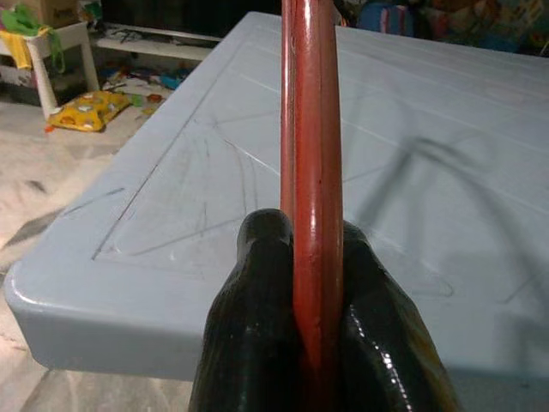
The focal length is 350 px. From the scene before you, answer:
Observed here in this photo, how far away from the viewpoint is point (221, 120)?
281 mm

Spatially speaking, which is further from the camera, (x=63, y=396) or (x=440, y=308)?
(x=63, y=396)

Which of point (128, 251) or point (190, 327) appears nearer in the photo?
point (190, 327)

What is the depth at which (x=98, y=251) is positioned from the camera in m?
0.15

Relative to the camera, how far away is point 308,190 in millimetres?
65

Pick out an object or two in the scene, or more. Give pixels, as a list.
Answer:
- hanger [310, 154]

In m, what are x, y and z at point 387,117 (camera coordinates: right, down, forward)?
(0.104, -0.085, 0.335)

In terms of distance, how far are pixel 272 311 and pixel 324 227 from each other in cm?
1.7

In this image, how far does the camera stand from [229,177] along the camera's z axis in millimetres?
215

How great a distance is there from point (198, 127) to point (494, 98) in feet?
1.27

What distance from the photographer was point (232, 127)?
0.28m

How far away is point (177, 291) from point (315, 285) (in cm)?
9.6

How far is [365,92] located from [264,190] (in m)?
0.24

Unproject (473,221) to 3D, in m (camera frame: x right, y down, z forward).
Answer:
(0.117, 0.008, 0.210)

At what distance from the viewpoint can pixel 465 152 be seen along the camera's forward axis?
0.29 meters

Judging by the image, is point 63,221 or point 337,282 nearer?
point 337,282

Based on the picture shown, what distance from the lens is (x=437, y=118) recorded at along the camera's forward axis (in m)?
0.35

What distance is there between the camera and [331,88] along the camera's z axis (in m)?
0.07
